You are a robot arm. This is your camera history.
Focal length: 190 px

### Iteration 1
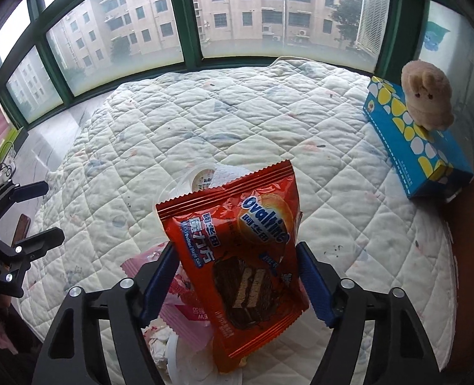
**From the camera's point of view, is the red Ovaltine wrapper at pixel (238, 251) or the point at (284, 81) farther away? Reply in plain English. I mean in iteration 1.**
The point at (284, 81) lies farther out.

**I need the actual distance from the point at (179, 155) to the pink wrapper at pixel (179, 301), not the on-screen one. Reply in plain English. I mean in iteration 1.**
My estimate is 0.226 m.


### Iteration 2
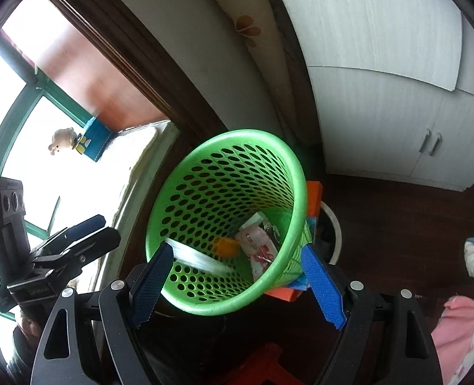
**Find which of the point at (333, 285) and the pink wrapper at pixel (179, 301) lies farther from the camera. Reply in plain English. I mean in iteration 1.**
The pink wrapper at pixel (179, 301) is further away.


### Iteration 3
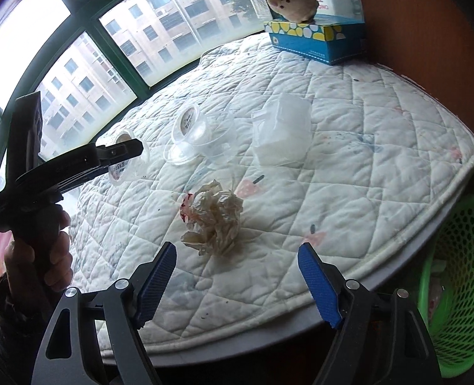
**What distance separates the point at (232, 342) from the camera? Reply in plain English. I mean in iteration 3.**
The camera is 0.141 m from the point at (232, 342).

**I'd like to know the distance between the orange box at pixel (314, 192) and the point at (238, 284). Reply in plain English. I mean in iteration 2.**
They're about 0.278 m apart.

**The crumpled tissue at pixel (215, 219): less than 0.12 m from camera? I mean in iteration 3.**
no

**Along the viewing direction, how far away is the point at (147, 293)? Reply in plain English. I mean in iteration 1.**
Maybe 0.066 m.

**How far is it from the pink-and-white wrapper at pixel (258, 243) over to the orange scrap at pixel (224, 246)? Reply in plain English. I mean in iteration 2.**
roughly 0.073 m

